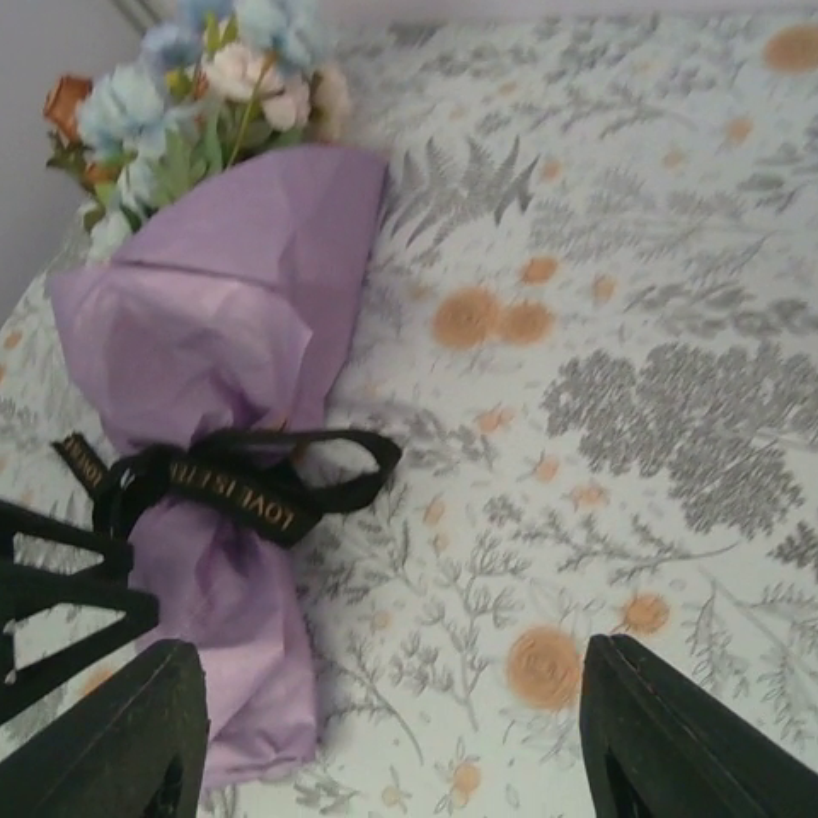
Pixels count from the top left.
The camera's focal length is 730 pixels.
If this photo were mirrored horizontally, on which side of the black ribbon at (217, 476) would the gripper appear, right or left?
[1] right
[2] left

2

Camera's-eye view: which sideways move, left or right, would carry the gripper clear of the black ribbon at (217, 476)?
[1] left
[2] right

2

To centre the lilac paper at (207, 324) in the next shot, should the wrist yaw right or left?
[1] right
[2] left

2

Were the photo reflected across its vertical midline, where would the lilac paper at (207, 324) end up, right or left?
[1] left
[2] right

2

